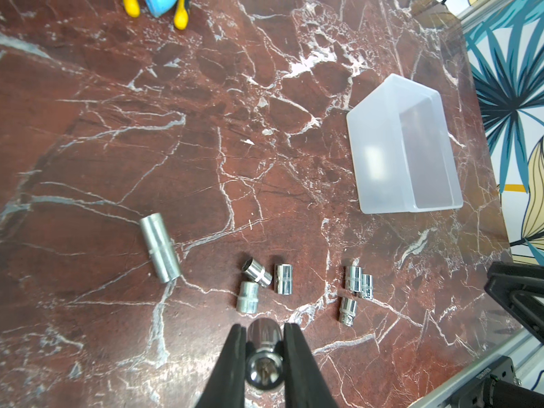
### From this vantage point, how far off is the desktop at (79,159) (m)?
0.160 m.

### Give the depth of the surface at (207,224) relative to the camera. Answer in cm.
20.0 cm.

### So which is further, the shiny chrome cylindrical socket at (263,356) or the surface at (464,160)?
The surface at (464,160).

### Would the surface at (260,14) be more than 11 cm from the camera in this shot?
Yes.

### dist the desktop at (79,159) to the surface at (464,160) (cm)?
63.9 cm.

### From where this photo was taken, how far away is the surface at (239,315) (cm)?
20.1 cm.

